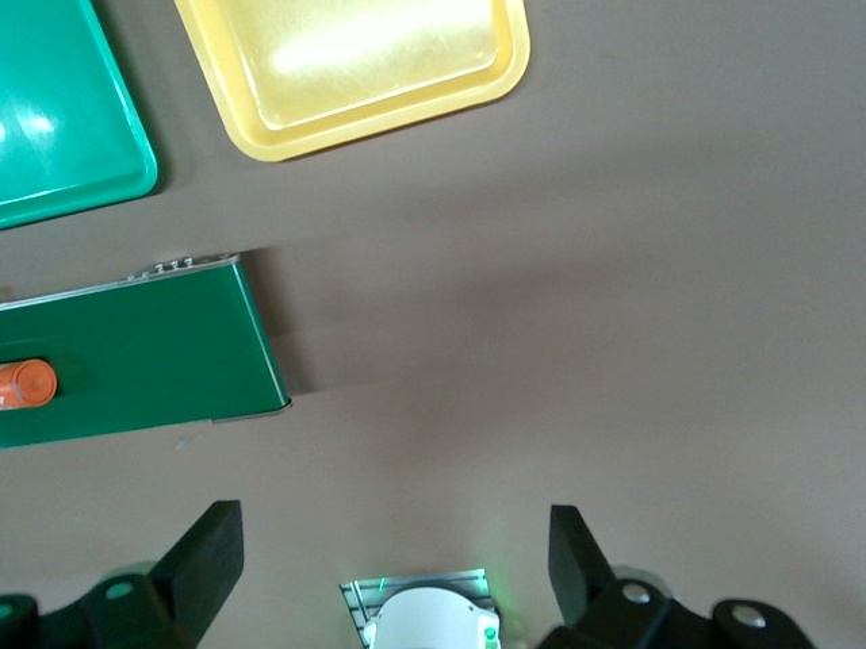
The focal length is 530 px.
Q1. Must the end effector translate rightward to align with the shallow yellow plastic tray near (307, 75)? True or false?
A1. False

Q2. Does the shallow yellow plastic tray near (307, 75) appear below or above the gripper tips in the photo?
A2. Above

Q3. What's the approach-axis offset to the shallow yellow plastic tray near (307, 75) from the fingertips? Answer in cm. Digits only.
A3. 32.1

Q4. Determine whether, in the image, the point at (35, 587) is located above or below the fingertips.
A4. Below

